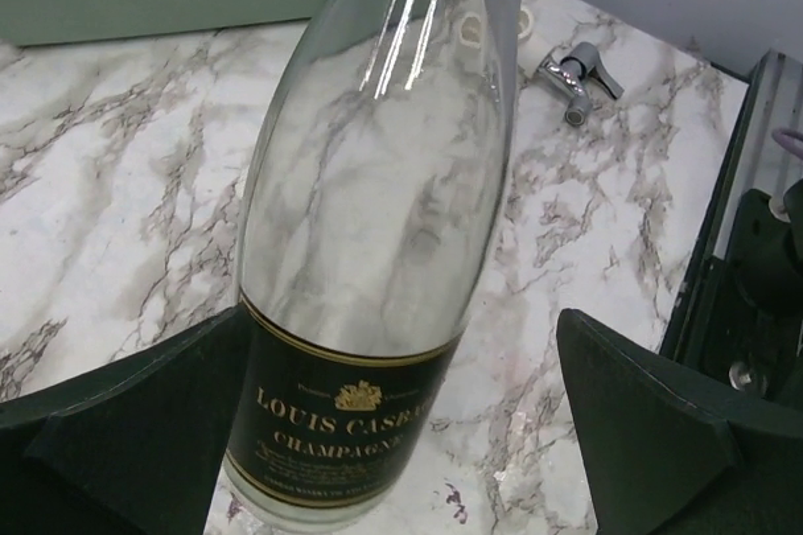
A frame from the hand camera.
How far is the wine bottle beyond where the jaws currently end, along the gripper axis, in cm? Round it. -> 2 cm in the pointing direction.
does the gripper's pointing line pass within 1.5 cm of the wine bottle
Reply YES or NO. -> NO.
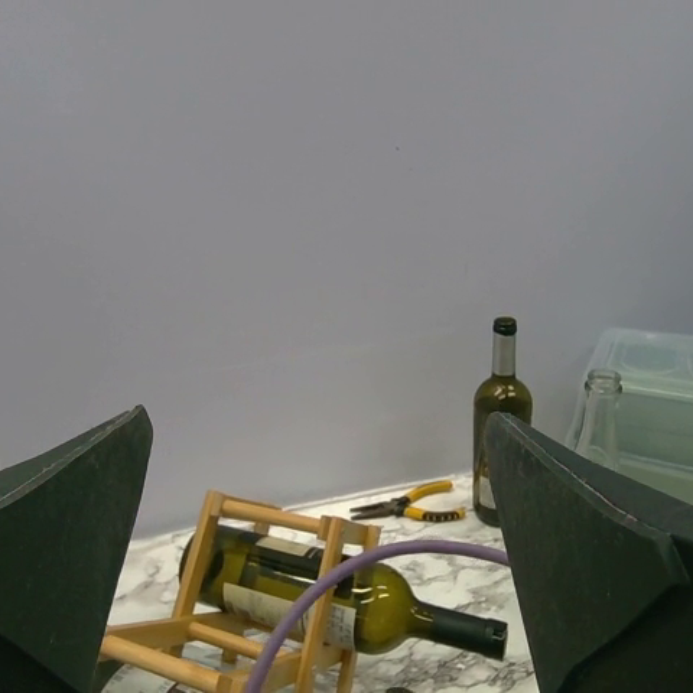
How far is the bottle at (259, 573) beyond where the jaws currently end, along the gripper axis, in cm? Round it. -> 9 cm in the pointing direction.
